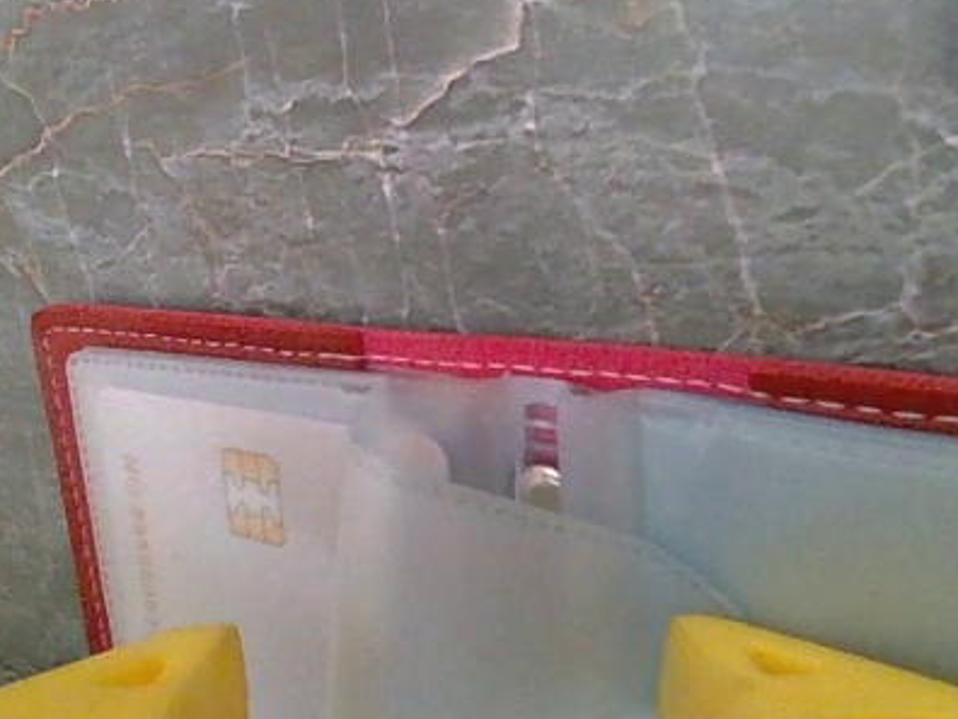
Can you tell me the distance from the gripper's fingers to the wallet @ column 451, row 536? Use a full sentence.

The distance from the fingertips to the wallet @ column 451, row 536 is 0.5 inches.

